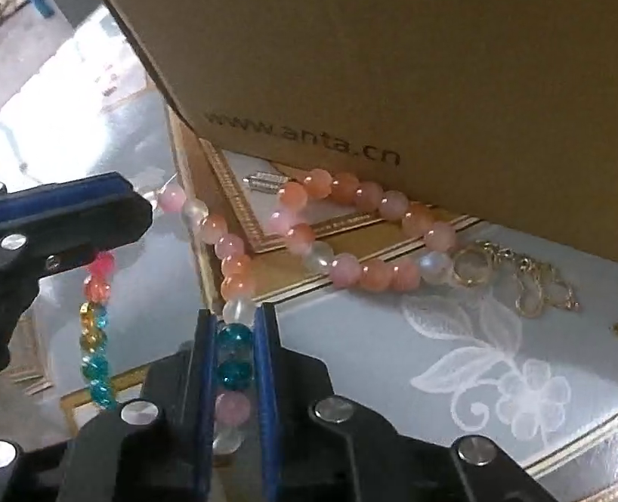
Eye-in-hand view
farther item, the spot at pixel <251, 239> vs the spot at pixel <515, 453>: The spot at pixel <251, 239>
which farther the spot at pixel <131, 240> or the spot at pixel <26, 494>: The spot at pixel <131, 240>
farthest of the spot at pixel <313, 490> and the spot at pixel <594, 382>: The spot at pixel <594, 382>
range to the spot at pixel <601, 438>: 0.112 metres
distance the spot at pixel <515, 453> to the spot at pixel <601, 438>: 0.029 metres
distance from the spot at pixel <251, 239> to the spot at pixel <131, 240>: 0.045 metres
